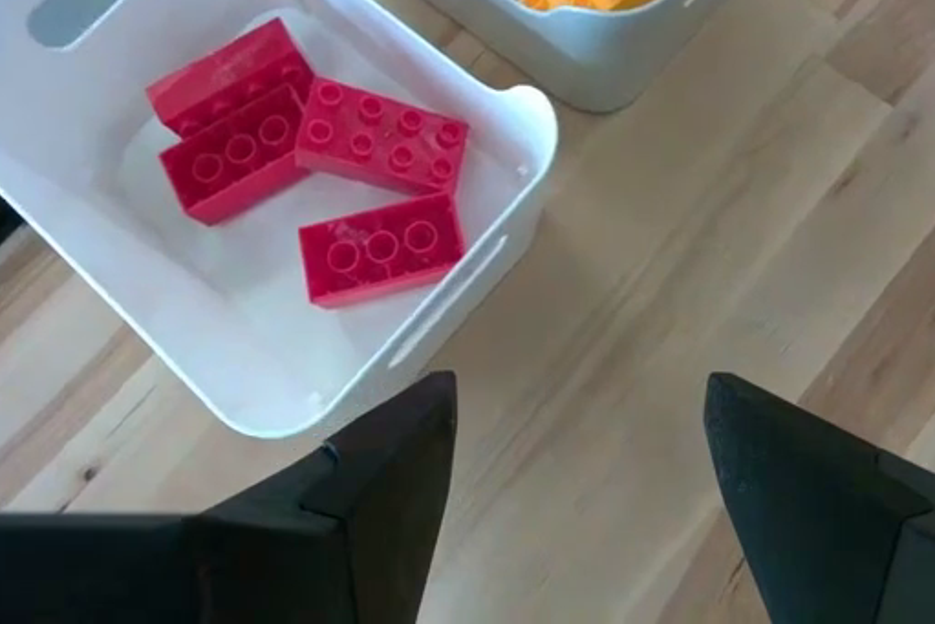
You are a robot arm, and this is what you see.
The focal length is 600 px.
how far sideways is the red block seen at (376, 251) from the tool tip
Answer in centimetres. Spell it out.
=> Eight centimetres to the left.
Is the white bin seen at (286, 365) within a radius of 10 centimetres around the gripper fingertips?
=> No.
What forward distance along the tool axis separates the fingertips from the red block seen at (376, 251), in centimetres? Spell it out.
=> Fourteen centimetres.
